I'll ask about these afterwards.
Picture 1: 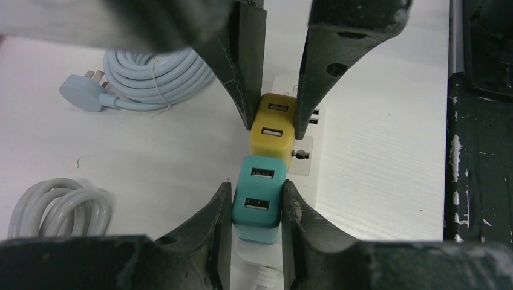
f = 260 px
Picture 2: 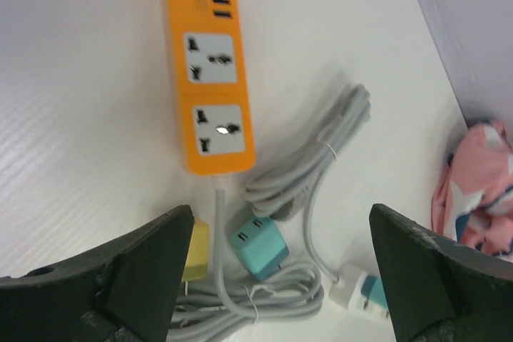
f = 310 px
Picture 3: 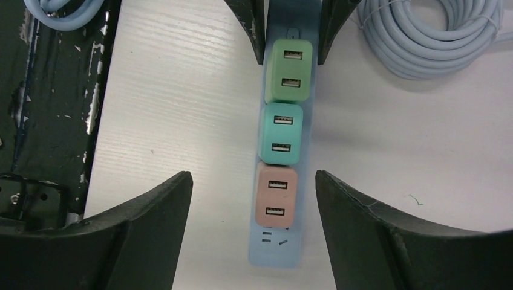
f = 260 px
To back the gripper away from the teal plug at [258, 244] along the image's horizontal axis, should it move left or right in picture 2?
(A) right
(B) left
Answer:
(A) right
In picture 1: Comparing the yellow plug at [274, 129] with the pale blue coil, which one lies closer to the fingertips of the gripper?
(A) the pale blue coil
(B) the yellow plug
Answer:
(B) the yellow plug
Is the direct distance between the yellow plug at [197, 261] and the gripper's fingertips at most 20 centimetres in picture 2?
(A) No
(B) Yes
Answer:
(B) Yes
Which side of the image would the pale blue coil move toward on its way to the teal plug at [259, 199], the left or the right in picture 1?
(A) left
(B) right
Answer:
(B) right
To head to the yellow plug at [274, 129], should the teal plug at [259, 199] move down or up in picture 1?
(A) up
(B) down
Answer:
(A) up
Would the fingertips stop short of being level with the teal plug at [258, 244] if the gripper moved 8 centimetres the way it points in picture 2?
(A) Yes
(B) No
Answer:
(B) No
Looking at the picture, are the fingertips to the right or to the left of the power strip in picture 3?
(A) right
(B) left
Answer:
(B) left
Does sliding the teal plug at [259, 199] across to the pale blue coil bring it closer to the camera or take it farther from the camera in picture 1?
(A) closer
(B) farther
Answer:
(B) farther
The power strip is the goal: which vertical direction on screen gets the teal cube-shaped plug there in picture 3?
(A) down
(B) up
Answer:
(B) up
